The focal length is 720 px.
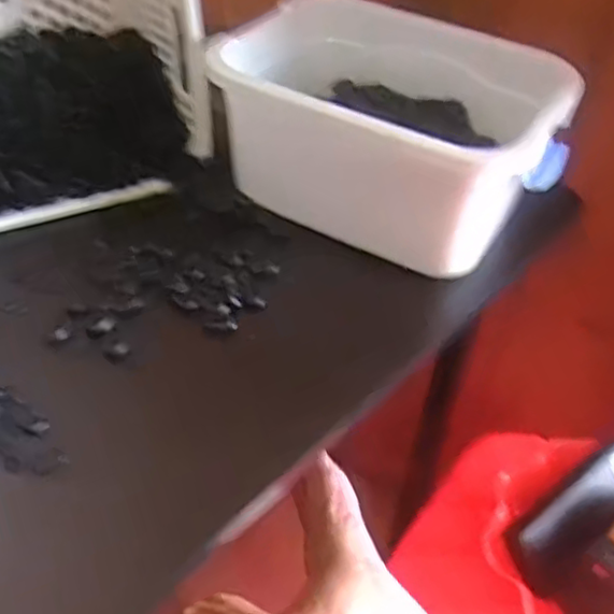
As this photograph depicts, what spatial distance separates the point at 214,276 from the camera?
0.53 meters

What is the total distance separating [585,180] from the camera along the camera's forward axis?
793 millimetres

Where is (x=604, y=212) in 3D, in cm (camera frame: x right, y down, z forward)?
(32.6, -10.4, 78.1)

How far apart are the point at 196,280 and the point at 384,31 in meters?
0.27

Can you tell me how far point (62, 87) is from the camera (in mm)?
575

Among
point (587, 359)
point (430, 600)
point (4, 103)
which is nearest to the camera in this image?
point (4, 103)

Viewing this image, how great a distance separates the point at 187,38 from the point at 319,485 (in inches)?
15.19

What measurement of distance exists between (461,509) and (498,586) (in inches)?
3.11

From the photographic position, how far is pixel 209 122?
1.935 ft

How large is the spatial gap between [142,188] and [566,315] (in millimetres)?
537

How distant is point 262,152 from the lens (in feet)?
1.78

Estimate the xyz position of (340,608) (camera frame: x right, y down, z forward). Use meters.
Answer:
(0.025, 0.221, 0.530)

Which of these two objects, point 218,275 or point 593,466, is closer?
point 218,275

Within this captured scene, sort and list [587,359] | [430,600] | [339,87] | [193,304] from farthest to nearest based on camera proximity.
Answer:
[587,359] > [430,600] > [339,87] > [193,304]

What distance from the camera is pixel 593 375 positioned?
2.831ft

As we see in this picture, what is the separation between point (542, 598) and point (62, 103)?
583 mm

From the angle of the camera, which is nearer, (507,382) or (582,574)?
(582,574)

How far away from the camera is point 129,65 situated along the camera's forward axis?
0.59 meters

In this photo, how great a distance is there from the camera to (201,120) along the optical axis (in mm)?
592

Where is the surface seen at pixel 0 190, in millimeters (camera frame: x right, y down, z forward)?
(-234, -89, 550)

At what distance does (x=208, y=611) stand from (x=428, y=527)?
1.070 ft

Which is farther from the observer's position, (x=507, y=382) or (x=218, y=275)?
(x=507, y=382)

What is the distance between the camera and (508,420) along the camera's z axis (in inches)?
37.90
